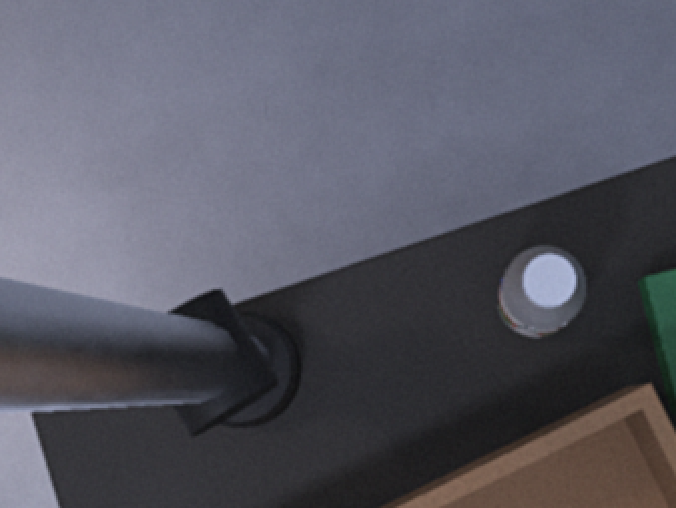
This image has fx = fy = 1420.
Q: Say the depth of the spot at (x=346, y=139). Report lengths in inches.
A: 62.4 inches
Q: What depth would a depth sensor at the camera report for the bottle near (x=540, y=292)? Report lengths in inches.
A: 31.5 inches
Q: Work out whether the spot at (x=582, y=440) or the spot at (x=366, y=239) is the more distant one.
A: the spot at (x=366, y=239)
Q: how far away is the spot at (x=105, y=340) from the camera in this shot
Report lengths in inches.
A: 20.8 inches
